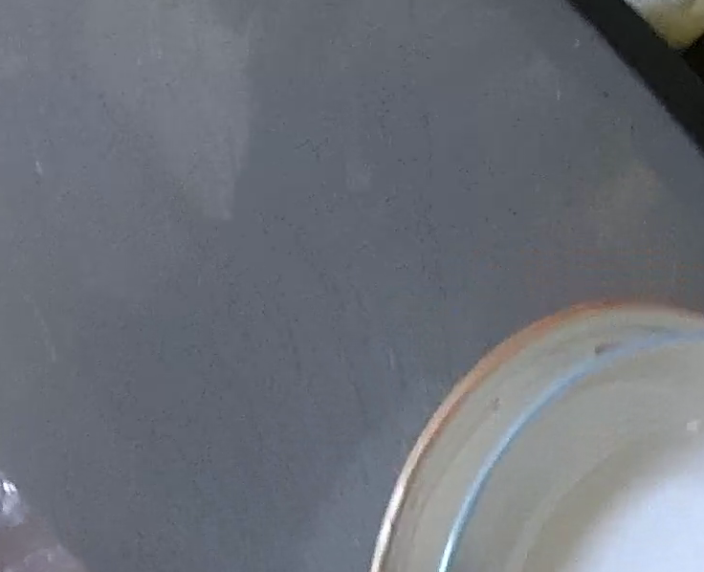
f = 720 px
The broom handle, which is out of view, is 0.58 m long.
Looking at this photo, is the grey table seen at (129, 131) farther from the camera than the orange-rimmed plate seen at (426, 466)? Write 1 for yes and 0 for no.
1

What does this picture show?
A round, pale dish with a brownish-orange rim and a blue ring sits on a grey surface, with a dark edge in the top right corner and something shiny at the lower left.

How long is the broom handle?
The broom handle is 0.58 m long.

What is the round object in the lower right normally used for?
Holding or serving food

